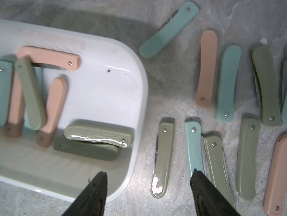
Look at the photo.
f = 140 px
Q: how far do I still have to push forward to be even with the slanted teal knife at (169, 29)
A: about 0.156 metres
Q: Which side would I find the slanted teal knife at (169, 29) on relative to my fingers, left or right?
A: right
